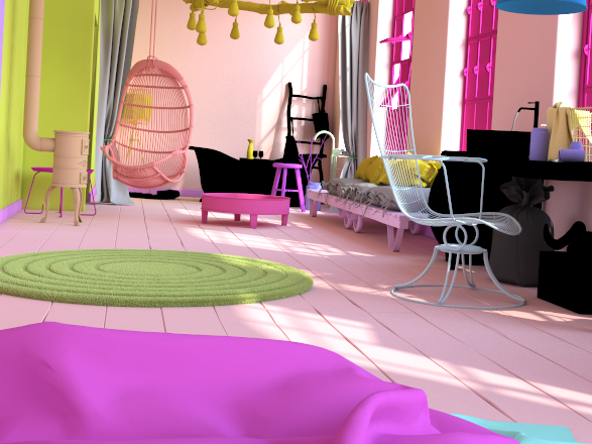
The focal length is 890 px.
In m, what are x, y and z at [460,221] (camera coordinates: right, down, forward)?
(0.89, 0.00, 4.79)

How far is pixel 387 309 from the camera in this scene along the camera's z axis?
4568mm

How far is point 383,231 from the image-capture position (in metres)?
9.03

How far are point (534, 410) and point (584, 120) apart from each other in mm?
2990

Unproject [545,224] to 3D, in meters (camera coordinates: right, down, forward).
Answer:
(1.51, 0.02, 5.34)

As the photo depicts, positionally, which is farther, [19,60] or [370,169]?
[370,169]

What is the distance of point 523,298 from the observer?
515 cm

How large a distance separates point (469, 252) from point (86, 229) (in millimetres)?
3934

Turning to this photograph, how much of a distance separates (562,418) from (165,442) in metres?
1.93

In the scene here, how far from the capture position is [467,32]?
27.8ft

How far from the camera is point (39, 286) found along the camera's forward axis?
14.7ft

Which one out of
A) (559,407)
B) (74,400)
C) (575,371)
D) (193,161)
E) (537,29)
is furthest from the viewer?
(193,161)

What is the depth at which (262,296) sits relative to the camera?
4.61m

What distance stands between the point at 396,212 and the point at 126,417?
6.16 metres

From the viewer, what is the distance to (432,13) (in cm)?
891

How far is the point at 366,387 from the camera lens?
5.10 ft

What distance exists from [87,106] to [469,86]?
398 cm

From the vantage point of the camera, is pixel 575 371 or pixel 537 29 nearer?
pixel 575 371

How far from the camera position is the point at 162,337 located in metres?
1.49

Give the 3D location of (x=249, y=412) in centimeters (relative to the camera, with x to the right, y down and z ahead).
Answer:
(-7, 30, 145)

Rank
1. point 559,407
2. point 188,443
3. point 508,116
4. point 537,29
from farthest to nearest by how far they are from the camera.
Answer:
point 508,116 → point 537,29 → point 559,407 → point 188,443

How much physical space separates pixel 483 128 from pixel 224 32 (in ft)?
19.2

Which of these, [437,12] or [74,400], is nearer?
[74,400]
